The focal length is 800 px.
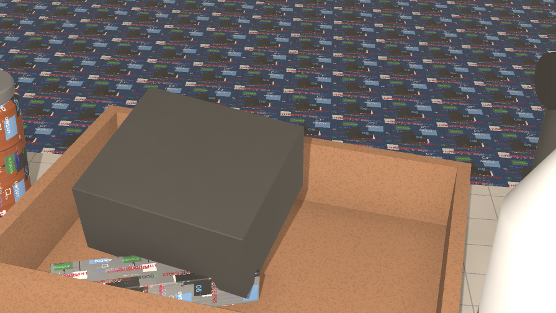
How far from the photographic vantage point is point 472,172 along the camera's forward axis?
7.776 ft

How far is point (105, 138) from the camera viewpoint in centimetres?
87.0

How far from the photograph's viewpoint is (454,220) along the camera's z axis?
0.74 m

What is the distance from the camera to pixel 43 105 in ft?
8.54

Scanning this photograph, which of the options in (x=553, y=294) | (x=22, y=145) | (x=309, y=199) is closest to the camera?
(x=553, y=294)

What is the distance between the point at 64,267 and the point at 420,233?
36.3cm

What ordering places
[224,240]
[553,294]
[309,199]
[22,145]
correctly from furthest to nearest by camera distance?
[309,199], [22,145], [224,240], [553,294]

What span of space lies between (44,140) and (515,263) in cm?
213.1

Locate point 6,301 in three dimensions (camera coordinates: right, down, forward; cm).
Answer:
(-22.2, 11.8, 65.8)

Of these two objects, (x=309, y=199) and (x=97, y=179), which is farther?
(x=309, y=199)

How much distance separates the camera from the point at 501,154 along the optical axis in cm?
246.7

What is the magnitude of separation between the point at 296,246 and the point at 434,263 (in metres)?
0.14

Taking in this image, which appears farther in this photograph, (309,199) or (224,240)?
(309,199)

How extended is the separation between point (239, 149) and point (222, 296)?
133mm

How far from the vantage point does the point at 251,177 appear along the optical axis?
0.70m

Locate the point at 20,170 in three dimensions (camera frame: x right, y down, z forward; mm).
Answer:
(-265, 14, 828)

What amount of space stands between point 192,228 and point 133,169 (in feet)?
0.28

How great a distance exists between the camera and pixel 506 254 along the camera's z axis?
46.3 centimetres

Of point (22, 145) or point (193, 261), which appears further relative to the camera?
point (22, 145)

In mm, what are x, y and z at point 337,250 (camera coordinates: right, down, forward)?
(60, 95, 810)

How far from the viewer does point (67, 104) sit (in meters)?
2.62

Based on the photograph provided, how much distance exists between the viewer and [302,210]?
34.15 inches

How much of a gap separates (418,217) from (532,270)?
1.353 feet
